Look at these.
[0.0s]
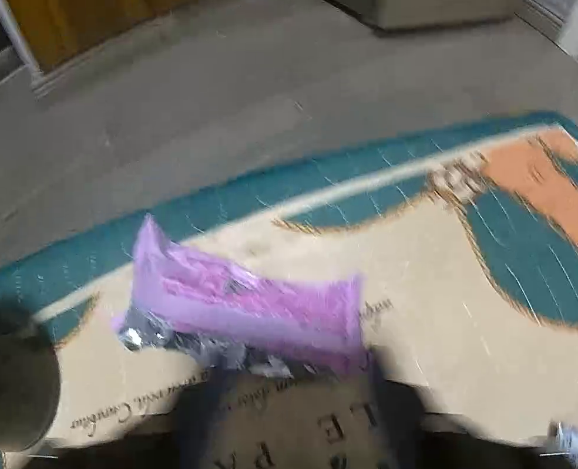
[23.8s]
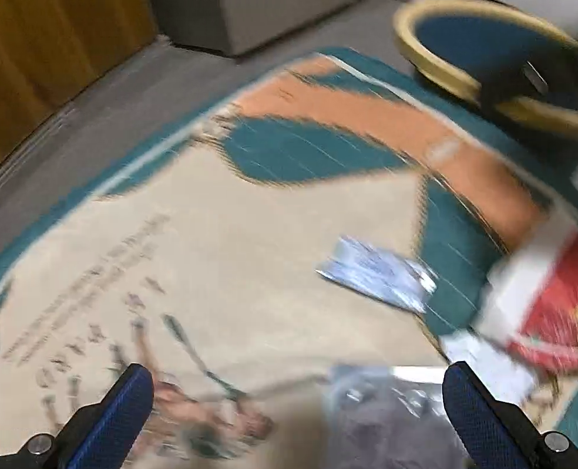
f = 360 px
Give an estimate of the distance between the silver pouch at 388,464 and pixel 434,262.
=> ~11.3 centimeters.
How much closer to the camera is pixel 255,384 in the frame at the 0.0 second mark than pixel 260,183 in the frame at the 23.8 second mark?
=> 9.8 centimeters.
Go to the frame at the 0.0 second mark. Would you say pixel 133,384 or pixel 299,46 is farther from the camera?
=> Pixel 299,46.
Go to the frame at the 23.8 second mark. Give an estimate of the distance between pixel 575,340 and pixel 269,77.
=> ~30.9 centimeters.
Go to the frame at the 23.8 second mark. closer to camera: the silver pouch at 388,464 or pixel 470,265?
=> The silver pouch at 388,464.
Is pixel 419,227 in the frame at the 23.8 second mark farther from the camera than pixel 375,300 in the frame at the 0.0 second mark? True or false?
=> True.
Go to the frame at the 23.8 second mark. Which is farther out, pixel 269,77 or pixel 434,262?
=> Pixel 269,77.
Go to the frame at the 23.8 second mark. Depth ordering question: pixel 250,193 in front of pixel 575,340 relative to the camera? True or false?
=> False.
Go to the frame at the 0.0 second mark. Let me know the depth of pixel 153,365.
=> ~15.4 centimeters.
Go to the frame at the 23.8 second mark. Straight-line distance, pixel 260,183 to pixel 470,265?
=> ~14.7 centimeters.
